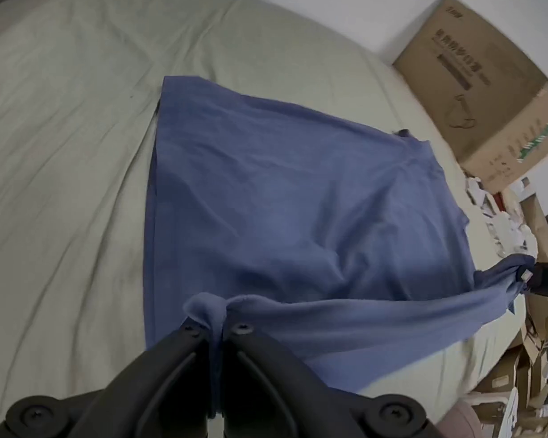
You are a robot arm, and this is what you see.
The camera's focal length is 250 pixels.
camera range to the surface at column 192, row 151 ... 23.8 centimeters
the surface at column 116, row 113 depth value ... 21.8 centimeters
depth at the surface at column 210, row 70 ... 32.1 centimeters
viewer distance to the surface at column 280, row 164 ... 28.6 centimeters
